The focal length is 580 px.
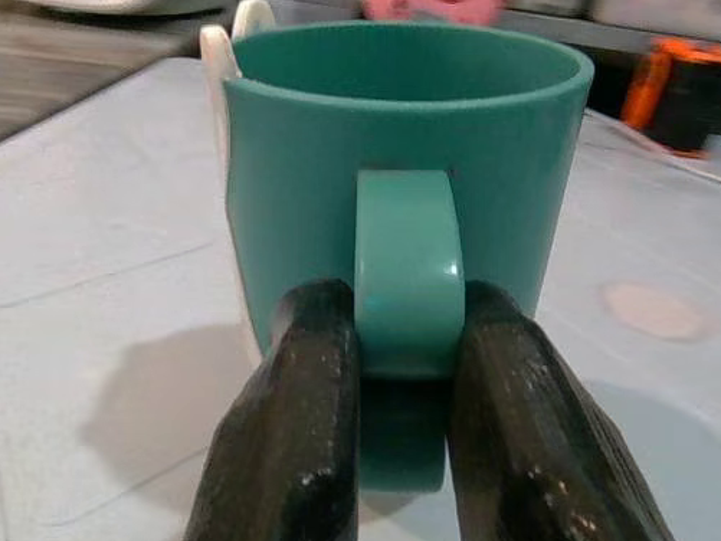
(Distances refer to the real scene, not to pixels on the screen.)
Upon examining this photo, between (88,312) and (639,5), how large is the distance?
560 millimetres

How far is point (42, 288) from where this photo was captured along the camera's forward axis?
0.773 feet

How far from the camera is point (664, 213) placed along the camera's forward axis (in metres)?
0.40

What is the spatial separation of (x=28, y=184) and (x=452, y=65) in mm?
255

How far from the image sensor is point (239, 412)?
0.218 ft

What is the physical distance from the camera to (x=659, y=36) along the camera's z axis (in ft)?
1.84

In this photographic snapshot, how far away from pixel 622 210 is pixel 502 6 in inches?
11.48

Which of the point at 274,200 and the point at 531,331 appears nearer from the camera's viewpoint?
the point at 531,331

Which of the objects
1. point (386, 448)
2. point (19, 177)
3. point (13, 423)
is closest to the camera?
point (386, 448)

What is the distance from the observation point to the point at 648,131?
0.52 meters

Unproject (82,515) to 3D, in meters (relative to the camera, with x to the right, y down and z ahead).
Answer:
(-0.074, 0.065, 0.152)

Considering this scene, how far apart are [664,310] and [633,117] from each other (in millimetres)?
309

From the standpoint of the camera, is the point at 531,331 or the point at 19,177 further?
the point at 19,177

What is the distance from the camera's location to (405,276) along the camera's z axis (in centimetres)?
7.8

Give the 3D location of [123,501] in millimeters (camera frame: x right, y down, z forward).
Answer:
(-65, 63, 157)

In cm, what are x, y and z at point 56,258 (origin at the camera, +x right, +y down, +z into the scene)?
(-13.4, -0.5, 25.6)

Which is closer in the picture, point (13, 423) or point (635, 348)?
point (13, 423)

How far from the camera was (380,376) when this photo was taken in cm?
8.2

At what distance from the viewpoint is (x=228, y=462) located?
6.1 cm

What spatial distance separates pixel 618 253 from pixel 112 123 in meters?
0.34

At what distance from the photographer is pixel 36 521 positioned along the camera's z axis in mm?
149

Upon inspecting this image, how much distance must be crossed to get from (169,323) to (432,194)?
16.5cm

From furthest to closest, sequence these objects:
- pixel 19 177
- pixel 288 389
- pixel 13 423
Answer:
pixel 19 177
pixel 13 423
pixel 288 389
